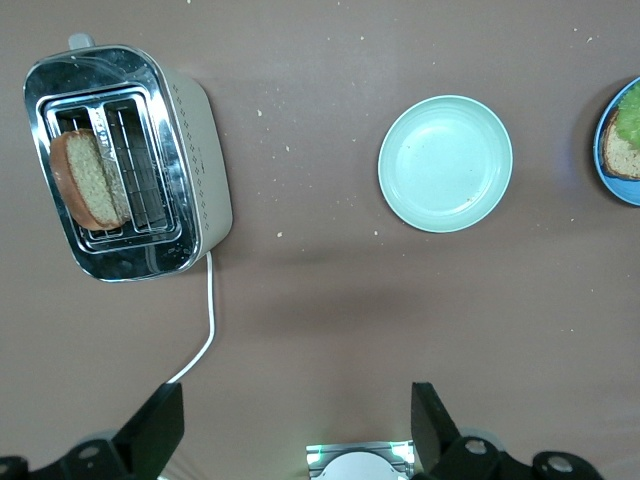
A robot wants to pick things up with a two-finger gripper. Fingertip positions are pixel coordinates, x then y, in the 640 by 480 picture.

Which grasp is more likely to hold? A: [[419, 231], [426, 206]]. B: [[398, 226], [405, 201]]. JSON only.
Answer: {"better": "A", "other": "finger_hits_object"}

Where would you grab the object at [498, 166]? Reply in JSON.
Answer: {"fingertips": [[453, 200], [456, 238]]}

